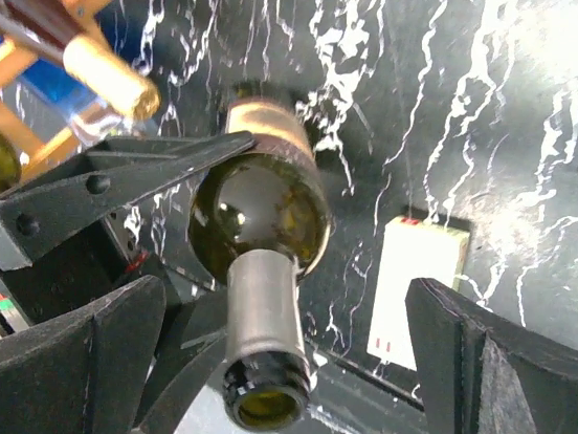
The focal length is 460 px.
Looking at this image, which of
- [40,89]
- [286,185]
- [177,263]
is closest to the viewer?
[286,185]

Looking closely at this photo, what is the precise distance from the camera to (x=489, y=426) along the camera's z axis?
84mm

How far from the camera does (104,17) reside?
0.49m

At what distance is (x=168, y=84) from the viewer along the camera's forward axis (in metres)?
0.47

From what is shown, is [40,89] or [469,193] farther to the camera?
[40,89]

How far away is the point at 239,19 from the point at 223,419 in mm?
439

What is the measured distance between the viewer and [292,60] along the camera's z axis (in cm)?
38.5

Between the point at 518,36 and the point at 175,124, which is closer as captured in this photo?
the point at 518,36

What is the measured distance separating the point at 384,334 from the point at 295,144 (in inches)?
7.11

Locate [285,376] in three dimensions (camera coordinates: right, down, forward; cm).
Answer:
(-0.1, 4.9, 13.6)

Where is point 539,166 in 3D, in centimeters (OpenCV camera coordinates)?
(17.1, -3.4, 30.1)

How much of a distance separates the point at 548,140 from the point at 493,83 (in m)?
0.05

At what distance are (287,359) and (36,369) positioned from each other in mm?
77

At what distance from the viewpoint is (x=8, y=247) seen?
159 mm

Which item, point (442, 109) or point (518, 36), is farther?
point (442, 109)

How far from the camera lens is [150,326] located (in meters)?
0.14

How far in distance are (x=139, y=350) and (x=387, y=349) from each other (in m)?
0.27

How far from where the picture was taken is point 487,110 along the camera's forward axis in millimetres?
311

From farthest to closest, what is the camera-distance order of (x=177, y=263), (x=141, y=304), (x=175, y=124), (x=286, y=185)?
1. (x=177, y=263)
2. (x=175, y=124)
3. (x=286, y=185)
4. (x=141, y=304)

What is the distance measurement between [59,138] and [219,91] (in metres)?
0.17

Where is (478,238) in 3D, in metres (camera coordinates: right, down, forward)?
(0.142, 0.016, 0.334)

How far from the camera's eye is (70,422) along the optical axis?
0.09m

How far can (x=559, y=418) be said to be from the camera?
0.199ft
